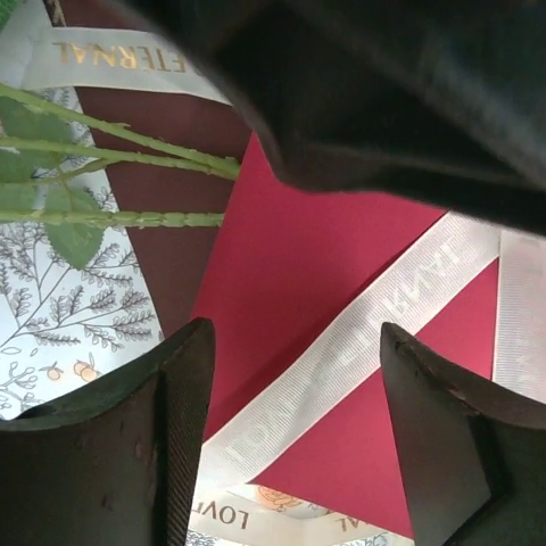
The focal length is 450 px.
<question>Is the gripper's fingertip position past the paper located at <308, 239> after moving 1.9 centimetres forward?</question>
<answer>no</answer>
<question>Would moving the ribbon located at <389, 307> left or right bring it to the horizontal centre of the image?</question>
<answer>left</answer>
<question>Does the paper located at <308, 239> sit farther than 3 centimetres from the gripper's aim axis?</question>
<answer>no</answer>
